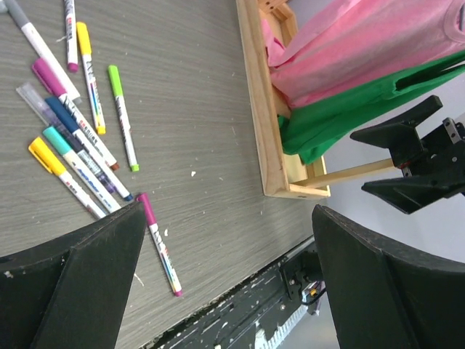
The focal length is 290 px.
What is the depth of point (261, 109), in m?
0.624
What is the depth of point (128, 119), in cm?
38.0
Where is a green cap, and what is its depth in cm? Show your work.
Pixel: (113, 72)
Opposite edges: (112, 65), (118, 95)
Size in pixels = sqrt((118 - 112)^2 + (95 - 65)^2) = 31 px
Physical size ≈ 4.1 cm
Depth = focal length * physical size / size in pixels = 290 * 4.1 / 31 = 38.4 cm
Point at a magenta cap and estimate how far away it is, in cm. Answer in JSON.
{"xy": [41, 68], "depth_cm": 30.0}
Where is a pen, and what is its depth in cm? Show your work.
Pixel: (171, 272)
Opposite edges: (140, 194), (181, 295)
Size in pixels = sqrt((181 - 140)^2 + (295 - 194)^2) = 109 px
Physical size ≈ 14.2 cm
Depth = focal length * physical size / size in pixels = 290 * 14.2 / 109 = 37.8 cm
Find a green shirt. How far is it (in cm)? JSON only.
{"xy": [317, 125], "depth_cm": 58.0}
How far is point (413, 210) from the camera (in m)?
0.384
